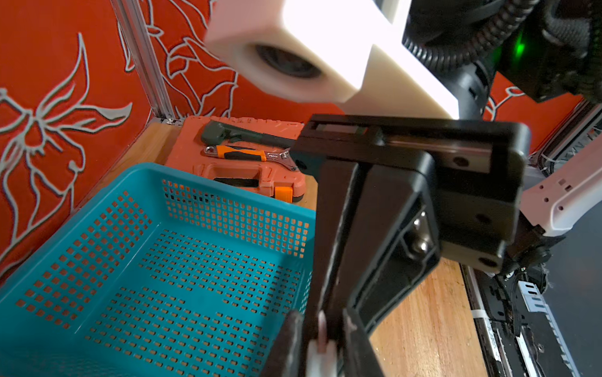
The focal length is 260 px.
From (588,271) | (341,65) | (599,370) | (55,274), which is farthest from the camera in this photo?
(588,271)

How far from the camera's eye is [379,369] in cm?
6.9

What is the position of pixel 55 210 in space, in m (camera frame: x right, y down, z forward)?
(-0.420, 0.034, 0.494)

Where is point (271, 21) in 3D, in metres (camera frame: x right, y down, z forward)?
(-0.006, -0.031, 0.051)

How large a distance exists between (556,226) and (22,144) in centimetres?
79.6

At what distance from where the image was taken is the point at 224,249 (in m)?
0.484

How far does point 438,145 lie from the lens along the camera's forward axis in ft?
0.350

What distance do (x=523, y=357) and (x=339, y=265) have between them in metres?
0.493

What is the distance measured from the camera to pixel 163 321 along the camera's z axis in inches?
16.01

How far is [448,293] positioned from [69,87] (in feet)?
2.416

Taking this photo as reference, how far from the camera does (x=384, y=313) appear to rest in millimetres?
124

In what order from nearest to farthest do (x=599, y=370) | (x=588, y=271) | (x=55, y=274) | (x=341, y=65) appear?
(x=341, y=65) < (x=55, y=274) < (x=599, y=370) < (x=588, y=271)

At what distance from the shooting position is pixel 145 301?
16.67 inches

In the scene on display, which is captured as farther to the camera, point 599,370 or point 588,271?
point 588,271

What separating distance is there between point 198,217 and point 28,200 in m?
0.250

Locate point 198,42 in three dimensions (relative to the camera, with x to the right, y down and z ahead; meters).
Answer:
(-0.224, -0.305, 0.590)

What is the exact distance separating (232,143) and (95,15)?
12.67 inches

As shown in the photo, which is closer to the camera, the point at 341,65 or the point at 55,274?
the point at 341,65

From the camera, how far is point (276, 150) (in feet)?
1.813

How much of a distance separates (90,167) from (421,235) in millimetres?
634

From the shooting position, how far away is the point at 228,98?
2.241 ft

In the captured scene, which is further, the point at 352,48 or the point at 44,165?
the point at 44,165

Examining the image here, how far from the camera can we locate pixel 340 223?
4.28 inches
